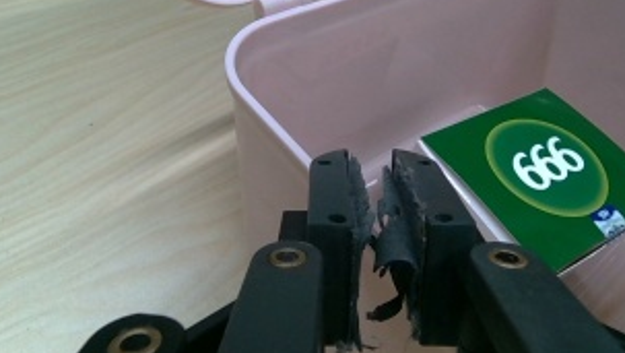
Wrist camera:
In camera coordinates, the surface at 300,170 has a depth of 104 mm.
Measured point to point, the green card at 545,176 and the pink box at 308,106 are 106 mm apart.
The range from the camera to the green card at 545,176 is 185 mm.
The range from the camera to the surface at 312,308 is 61 mm.
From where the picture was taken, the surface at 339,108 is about 211 mm away.
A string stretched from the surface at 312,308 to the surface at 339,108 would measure 159 mm.
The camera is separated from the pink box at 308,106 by 194 mm.
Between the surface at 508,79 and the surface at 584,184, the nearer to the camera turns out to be the surface at 584,184.
